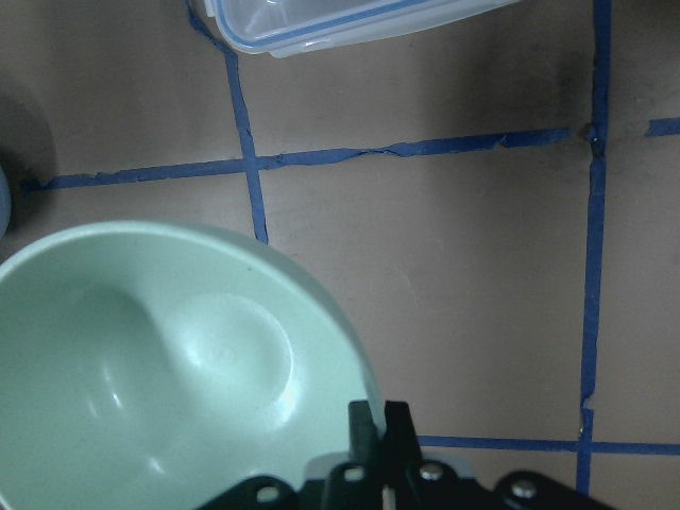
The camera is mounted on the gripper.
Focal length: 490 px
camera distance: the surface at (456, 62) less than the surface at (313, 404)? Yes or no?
no
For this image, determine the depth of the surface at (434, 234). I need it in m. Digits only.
0.351
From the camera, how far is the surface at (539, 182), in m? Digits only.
0.326
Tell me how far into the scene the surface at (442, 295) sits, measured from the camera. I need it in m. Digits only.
0.364
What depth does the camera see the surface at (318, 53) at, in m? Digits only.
0.329
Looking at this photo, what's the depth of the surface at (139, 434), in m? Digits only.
0.195
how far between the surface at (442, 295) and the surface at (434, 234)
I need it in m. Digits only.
0.048
